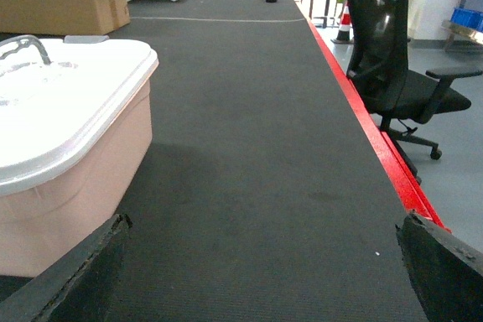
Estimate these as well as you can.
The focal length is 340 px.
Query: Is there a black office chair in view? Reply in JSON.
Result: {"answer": "yes"}
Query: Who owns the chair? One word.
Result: Unknown
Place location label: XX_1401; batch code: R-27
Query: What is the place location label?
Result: The place location label is XX_1401.
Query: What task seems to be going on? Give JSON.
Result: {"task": "unclear; the gripper is open and holding nothing"}
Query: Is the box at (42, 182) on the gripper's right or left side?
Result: left
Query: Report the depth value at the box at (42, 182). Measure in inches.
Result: 9.6 in
